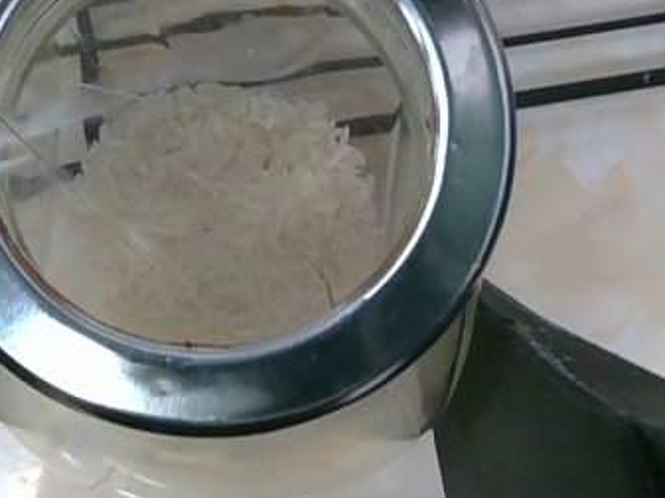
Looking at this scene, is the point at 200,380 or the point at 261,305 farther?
the point at 261,305

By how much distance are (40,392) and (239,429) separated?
0.022 m

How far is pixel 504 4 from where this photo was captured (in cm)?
22.3

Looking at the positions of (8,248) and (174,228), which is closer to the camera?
(8,248)

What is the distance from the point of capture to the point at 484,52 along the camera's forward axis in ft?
0.313

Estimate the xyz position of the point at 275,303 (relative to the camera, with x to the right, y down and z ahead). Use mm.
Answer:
(-8, 7, 105)

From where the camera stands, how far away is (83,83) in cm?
10.2

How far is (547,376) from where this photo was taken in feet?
0.317

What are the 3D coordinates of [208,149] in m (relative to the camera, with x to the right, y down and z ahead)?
(-0.018, -0.014, 0.107)

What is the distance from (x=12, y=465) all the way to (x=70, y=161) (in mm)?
118

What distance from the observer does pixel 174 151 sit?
10.6 centimetres

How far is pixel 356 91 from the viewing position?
0.360ft

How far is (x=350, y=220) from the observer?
108 millimetres

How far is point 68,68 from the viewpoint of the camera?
0.330ft

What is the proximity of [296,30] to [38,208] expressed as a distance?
0.043 m

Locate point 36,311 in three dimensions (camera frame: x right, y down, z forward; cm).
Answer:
(-3.2, 0.7, 8.2)

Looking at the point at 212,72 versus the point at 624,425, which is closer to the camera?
the point at 624,425

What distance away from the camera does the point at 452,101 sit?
0.094 meters

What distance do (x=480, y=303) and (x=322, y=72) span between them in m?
0.043

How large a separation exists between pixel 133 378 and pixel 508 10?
0.584ft
